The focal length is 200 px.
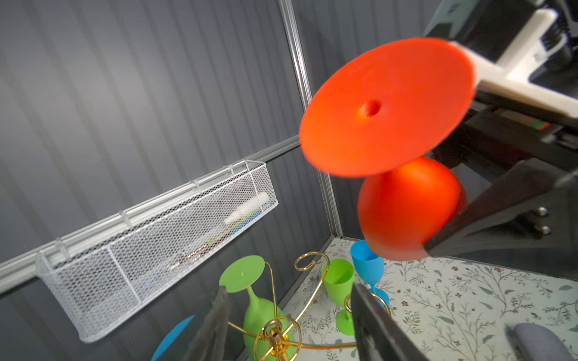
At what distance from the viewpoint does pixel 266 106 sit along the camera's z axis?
2.202 feet

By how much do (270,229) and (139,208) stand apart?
38.0 centimetres

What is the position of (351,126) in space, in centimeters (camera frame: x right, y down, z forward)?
(3.1, -2.5, 10.0)

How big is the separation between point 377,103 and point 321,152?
0.114 feet

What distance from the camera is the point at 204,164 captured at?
1.682 ft

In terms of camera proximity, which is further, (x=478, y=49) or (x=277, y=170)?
(x=277, y=170)

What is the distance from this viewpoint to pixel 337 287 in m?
0.479

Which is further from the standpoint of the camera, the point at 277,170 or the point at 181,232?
the point at 277,170

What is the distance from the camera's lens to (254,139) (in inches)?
24.91

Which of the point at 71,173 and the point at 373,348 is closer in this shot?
the point at 373,348

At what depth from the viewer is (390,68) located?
9.9 cm

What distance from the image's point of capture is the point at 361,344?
8.2cm

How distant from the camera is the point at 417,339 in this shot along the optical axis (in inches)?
18.69

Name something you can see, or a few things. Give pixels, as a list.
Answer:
- held glass (387, 106)

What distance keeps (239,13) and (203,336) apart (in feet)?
2.432

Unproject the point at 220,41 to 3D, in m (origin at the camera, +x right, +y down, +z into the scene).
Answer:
(-0.186, -0.352, 0.546)

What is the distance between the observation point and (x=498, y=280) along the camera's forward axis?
0.540 m

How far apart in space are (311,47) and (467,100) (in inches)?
31.19
